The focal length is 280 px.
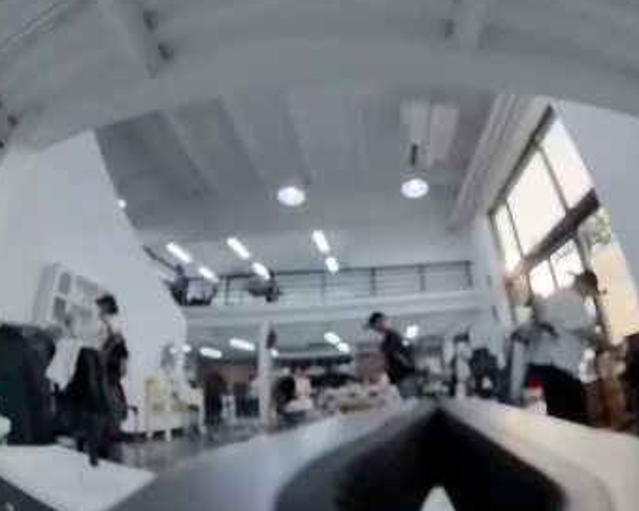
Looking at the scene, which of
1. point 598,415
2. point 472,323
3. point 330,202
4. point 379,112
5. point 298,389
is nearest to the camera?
point 598,415

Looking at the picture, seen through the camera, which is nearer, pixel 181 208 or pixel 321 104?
pixel 321 104

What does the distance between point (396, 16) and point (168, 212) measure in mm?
8296

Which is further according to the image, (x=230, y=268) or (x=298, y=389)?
(x=230, y=268)

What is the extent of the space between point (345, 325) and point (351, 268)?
4.649ft

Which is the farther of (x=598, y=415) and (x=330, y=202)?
(x=330, y=202)

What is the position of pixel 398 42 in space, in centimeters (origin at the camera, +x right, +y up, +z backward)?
(34.0, 117.4, -131.6)

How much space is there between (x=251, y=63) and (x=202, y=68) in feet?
1.022

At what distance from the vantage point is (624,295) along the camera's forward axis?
1.904 m

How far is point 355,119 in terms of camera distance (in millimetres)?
5670

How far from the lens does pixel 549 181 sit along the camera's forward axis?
3.331 metres

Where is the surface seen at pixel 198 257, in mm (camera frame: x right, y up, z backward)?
(-3253, -44, -8011)

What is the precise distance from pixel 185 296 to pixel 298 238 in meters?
3.279

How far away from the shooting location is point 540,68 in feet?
3.683

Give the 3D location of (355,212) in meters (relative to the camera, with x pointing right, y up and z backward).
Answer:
(0.882, 1.118, -7.325)

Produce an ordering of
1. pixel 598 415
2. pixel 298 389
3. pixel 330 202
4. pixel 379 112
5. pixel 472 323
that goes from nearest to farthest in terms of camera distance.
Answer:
pixel 598 415
pixel 298 389
pixel 379 112
pixel 472 323
pixel 330 202

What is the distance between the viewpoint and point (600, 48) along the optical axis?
0.977m

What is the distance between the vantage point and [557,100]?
8.348 ft

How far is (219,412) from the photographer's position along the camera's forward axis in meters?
5.557

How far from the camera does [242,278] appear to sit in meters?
7.420

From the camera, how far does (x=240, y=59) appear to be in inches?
60.03

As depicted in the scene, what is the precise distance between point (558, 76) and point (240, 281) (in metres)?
7.355

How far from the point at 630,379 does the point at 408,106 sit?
16.292 feet
